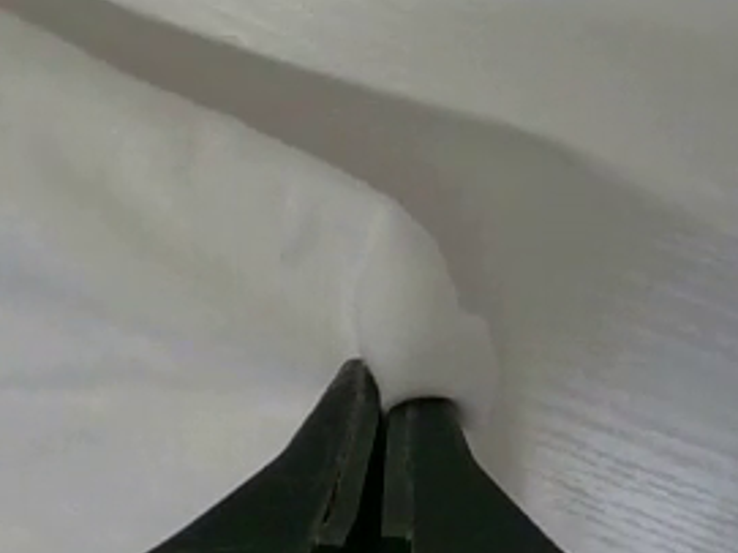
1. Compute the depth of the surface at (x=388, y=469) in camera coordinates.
0.103 m
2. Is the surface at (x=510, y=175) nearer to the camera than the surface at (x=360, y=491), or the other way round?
the surface at (x=360, y=491)
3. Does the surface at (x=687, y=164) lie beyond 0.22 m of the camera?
no
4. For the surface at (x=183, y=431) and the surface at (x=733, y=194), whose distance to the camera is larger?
the surface at (x=183, y=431)
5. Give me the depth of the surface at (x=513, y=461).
0.196 m
